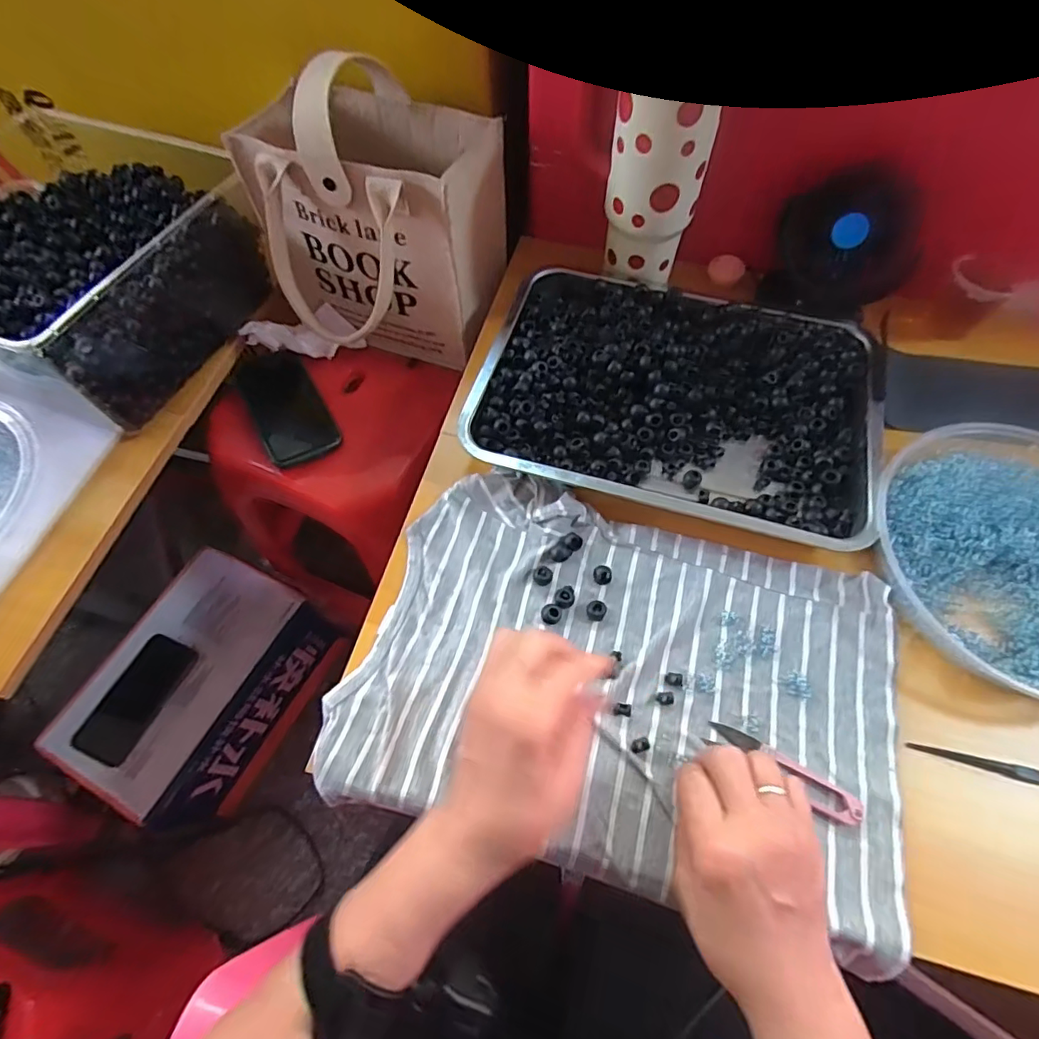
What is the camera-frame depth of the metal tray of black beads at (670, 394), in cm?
49.7
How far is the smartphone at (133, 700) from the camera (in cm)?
73.8
